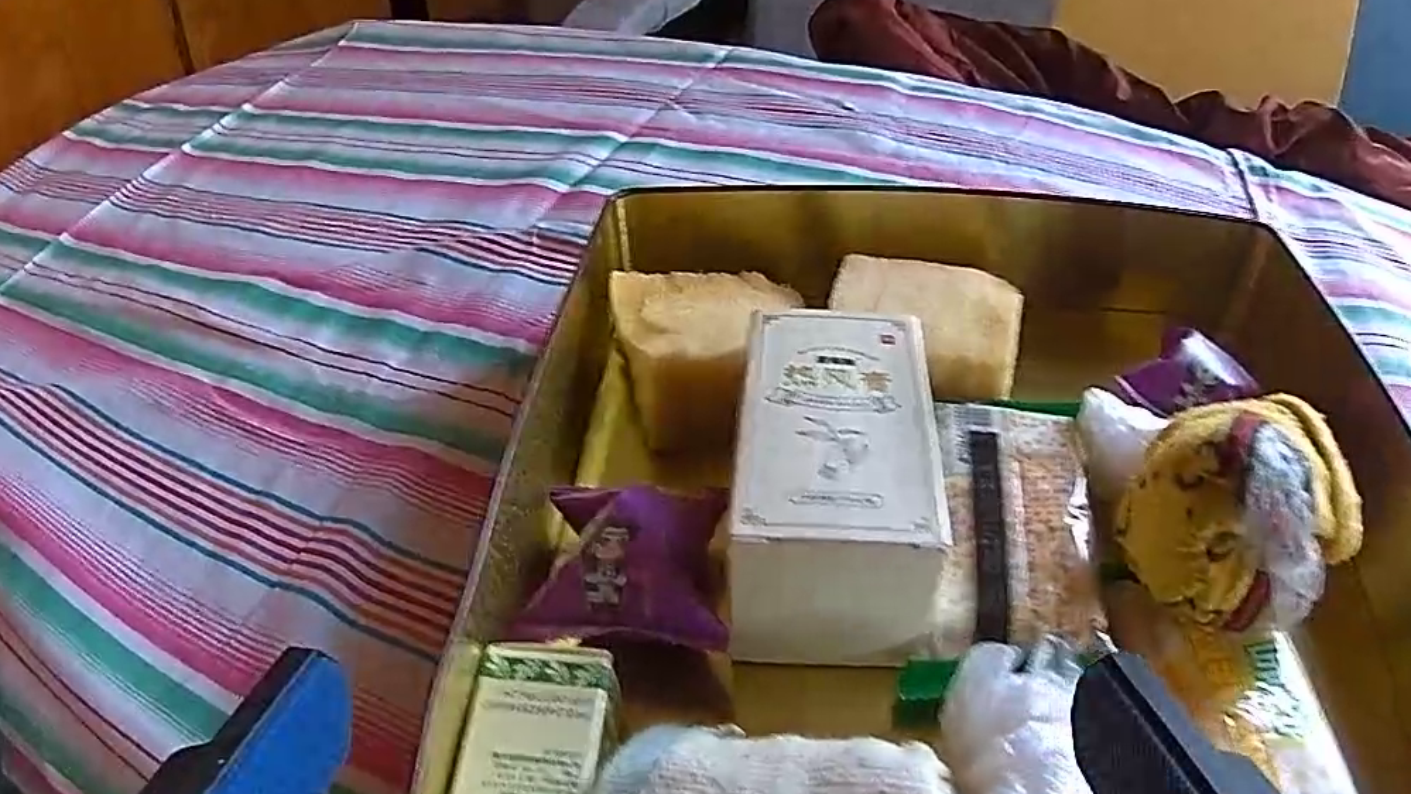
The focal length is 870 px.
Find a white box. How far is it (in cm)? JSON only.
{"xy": [836, 485], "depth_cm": 20.8}
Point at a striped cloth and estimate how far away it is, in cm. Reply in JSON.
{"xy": [222, 287], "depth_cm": 37.8}
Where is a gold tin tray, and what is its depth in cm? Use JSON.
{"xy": [1408, 485], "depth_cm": 20.9}
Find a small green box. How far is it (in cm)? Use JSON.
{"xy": [526, 789], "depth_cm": 17.1}
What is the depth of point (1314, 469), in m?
0.182
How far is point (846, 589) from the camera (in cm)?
20.3
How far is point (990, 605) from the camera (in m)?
0.211
